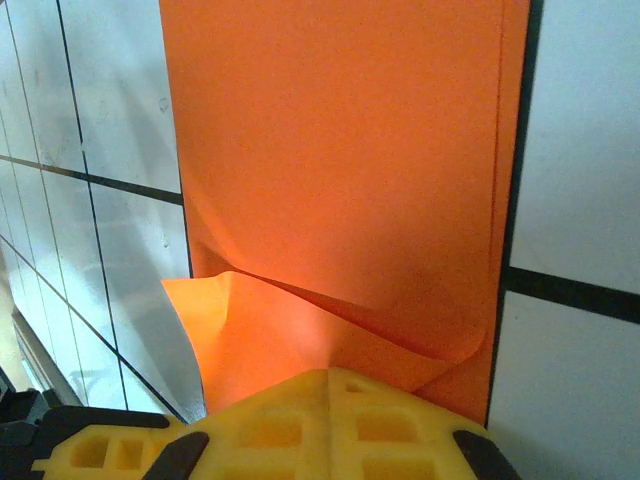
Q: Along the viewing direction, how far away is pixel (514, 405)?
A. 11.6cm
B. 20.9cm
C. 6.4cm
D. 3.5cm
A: C. 6.4cm
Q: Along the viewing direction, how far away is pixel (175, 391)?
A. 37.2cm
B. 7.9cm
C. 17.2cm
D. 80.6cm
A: C. 17.2cm
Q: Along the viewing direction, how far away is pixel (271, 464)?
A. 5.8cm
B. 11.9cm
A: A. 5.8cm
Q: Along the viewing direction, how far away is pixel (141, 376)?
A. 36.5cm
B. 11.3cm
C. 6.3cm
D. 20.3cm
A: D. 20.3cm
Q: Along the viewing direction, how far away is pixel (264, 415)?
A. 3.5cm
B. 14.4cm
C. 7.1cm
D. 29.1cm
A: C. 7.1cm
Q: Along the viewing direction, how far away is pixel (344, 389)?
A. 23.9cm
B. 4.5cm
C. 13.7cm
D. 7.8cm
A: D. 7.8cm
